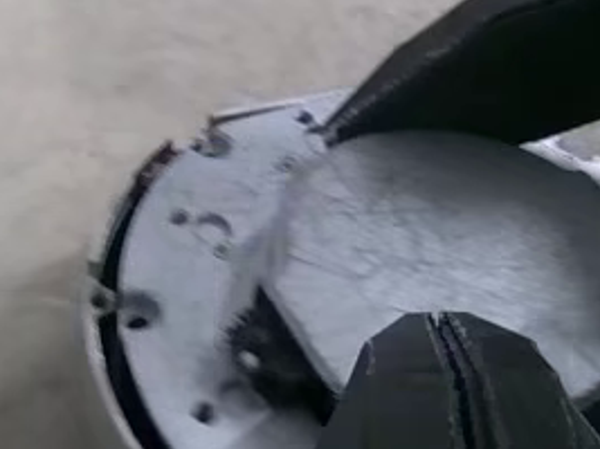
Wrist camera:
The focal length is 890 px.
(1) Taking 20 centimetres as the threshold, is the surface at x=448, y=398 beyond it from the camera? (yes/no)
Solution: No
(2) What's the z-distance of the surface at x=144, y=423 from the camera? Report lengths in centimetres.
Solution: 10.4 centimetres
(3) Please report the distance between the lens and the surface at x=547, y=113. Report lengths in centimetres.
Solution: 14.3 centimetres
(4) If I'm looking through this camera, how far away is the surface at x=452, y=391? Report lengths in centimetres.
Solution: 7.3 centimetres
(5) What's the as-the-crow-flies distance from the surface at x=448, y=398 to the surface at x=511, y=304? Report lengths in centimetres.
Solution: 4.6 centimetres
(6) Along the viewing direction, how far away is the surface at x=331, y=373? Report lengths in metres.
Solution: 0.103 metres
